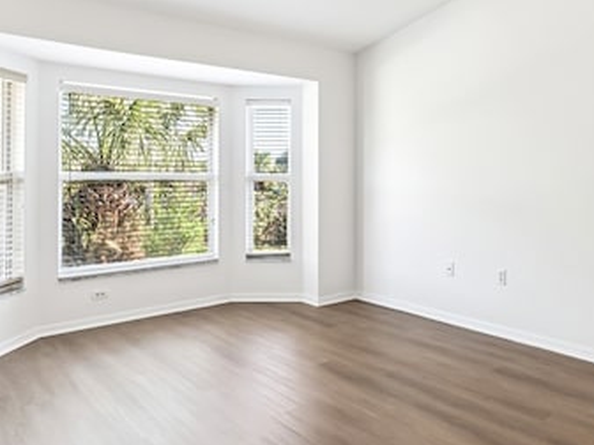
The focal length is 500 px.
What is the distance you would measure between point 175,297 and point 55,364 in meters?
1.47

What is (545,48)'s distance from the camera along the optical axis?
11.3 ft

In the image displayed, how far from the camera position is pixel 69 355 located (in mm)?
4165

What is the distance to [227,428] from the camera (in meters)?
2.84

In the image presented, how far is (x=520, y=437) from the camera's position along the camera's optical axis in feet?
8.01

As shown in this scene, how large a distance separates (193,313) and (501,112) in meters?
3.43

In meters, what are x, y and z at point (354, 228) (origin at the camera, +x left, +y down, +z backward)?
(-0.65, 0.06, -5.47)

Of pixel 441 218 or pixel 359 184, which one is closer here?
pixel 441 218

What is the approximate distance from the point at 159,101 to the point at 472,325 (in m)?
3.58

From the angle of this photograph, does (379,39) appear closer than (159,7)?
No

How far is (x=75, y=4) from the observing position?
3.86 meters

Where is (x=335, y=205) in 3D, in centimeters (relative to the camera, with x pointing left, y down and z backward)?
(-43, -19, -530)

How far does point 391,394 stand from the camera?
3.07 metres

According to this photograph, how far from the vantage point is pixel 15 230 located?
4506 mm

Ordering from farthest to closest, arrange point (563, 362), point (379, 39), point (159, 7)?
1. point (379, 39)
2. point (159, 7)
3. point (563, 362)

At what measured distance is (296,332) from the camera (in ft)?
14.5

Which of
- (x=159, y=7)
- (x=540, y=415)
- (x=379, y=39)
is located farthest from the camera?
(x=379, y=39)

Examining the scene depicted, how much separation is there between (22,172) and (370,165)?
9.86 ft

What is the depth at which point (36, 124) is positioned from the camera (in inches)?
180

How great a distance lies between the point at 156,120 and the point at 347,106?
1.88 meters

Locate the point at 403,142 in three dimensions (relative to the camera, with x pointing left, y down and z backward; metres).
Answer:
(-1.06, -0.79, -4.80)

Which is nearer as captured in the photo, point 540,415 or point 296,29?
point 540,415

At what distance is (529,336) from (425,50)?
2.67m
